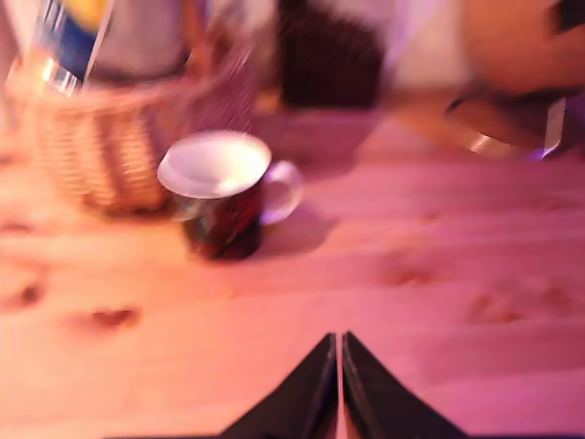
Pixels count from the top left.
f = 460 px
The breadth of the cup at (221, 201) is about 9.8 cm.
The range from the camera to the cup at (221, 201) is 34.4 cm.
